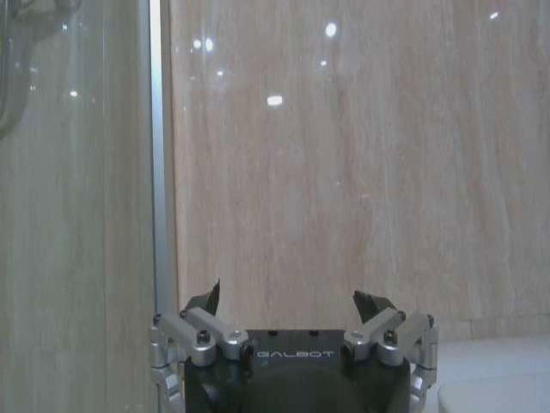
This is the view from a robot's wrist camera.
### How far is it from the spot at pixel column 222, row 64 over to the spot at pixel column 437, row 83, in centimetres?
45.4 cm.

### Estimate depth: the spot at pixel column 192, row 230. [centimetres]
56.6 cm.

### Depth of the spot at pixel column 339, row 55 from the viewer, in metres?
0.588 m.

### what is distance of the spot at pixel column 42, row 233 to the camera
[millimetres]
547 mm.

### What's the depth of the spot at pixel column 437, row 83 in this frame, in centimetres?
56.5 cm.

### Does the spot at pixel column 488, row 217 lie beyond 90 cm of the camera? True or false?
False.

